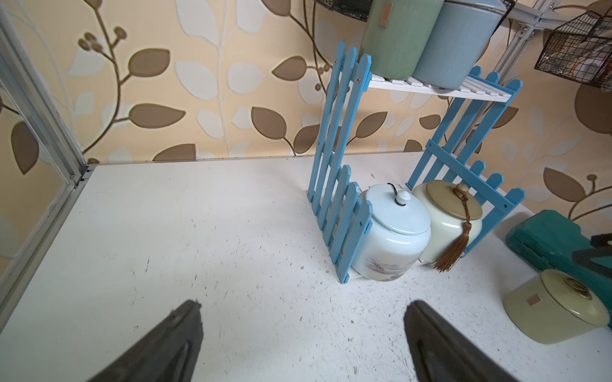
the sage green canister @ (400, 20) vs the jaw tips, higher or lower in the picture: higher
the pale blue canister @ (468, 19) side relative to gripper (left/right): right
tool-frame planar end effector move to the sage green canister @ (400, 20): 0.11 m right, 0.14 m up
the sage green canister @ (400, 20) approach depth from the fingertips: 0.23 m
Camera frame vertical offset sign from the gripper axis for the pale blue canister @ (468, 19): up
